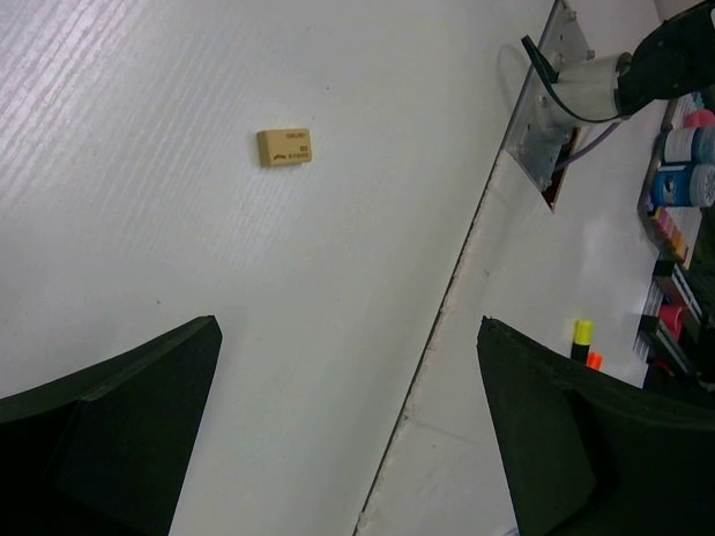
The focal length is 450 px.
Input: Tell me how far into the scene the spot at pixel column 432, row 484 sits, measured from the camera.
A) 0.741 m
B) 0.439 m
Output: B)
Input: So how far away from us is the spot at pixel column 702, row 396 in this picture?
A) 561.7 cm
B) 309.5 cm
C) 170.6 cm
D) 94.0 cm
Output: D)
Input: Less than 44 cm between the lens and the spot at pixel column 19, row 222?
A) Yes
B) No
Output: A)
